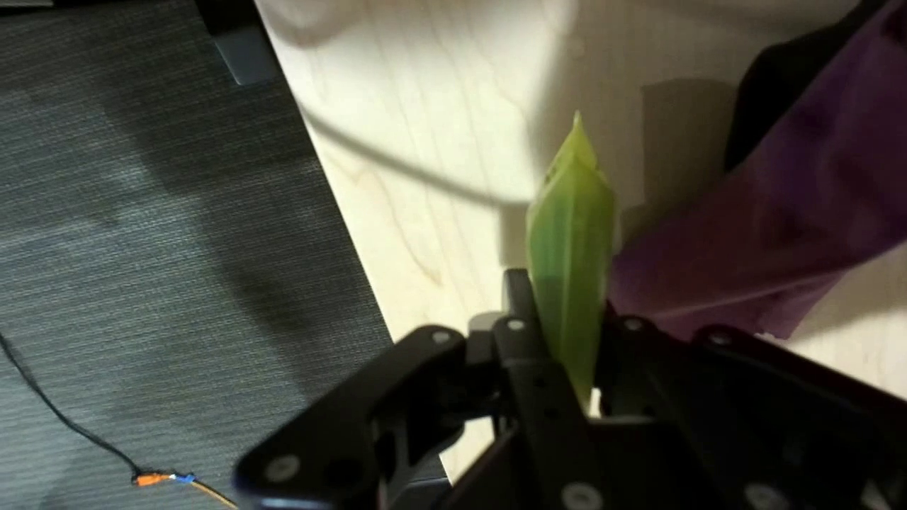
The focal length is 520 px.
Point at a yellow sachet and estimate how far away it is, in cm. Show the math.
Pixel: (570, 240)
Edge pixels: (527, 256), (610, 264)
Size in the image = sqrt((610 - 527)^2 + (264 - 256)^2) = 83 px
True size ≈ 2.1 cm
Depth = focal length * true size / size in the image = 520 * 2.1 / 83 = 13.2 cm
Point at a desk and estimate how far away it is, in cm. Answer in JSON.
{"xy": [438, 240], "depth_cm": 20.3}
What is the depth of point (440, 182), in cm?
19.1
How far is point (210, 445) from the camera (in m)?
1.417
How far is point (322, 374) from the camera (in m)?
1.280
